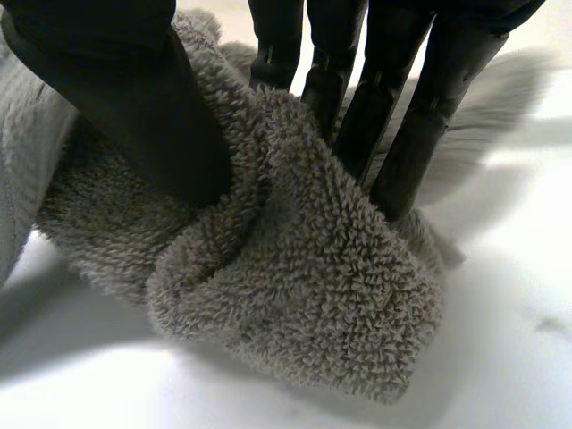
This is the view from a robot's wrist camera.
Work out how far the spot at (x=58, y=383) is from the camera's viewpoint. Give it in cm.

Measured from the camera, the spot at (x=58, y=383) is 17.7 centimeters away.

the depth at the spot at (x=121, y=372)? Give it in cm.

As far as I can tell, the spot at (x=121, y=372) is 17.6 centimeters from the camera.

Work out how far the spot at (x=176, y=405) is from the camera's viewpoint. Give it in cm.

In camera coordinates, the spot at (x=176, y=405) has a depth of 16.4 centimeters.

